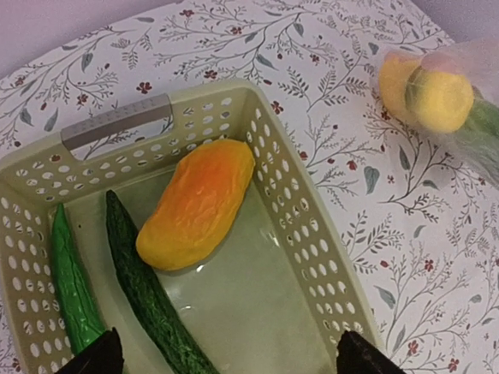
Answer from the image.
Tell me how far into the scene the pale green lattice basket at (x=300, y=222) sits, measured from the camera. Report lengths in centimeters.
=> 19.9 cm
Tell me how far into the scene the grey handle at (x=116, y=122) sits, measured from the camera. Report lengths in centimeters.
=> 18.1 cm
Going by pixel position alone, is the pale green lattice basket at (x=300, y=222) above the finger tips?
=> yes
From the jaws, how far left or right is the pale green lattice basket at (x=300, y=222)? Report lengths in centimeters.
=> right by 4.9 cm
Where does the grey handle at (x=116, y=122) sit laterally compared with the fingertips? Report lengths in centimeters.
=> left by 7.6 cm
